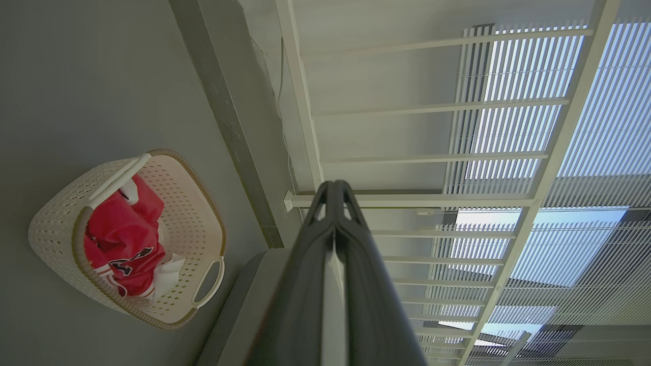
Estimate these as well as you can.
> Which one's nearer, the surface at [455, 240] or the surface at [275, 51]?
The surface at [275, 51].
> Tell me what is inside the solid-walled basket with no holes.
The basket actually has many small holes in its sides, and it holds red and white fabric.
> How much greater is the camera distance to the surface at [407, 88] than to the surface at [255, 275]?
23.8 centimeters.
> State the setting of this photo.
It is an indoor room with a gray floor, a railing, and windows covered by blinds.
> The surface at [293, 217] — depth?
124.4 centimeters.
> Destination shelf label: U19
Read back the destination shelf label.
Shelf U19
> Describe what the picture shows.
A gripper reaches into a sideways view of a room with a pale laundry basket holding red and white fabric, a light-colored railing, and windows with blinds.
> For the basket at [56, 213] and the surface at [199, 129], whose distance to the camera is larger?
The surface at [199, 129].
